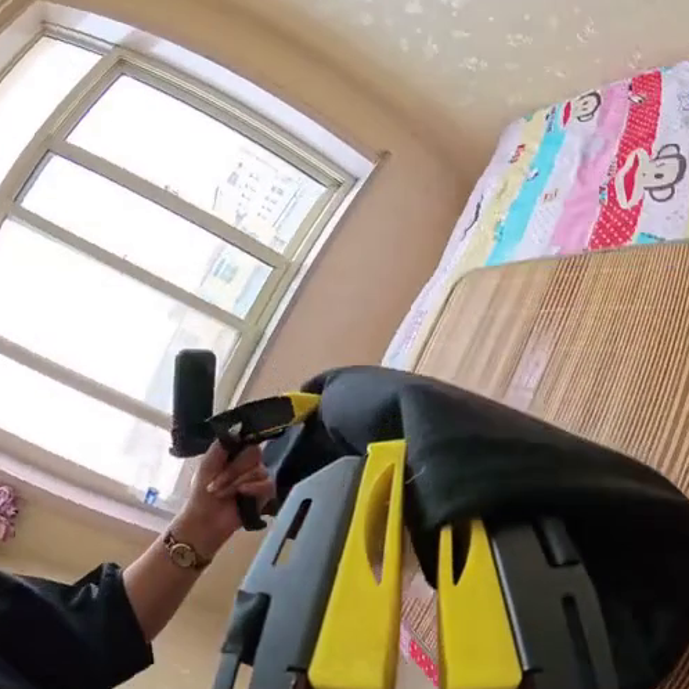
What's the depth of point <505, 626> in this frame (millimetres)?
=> About 54 millimetres
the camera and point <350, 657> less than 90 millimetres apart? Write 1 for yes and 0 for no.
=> 1
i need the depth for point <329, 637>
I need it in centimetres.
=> About 5.7 centimetres
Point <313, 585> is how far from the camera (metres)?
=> About 0.068 metres
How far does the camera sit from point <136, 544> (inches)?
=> About 54.7 inches
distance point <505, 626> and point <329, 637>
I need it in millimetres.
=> About 33 millimetres
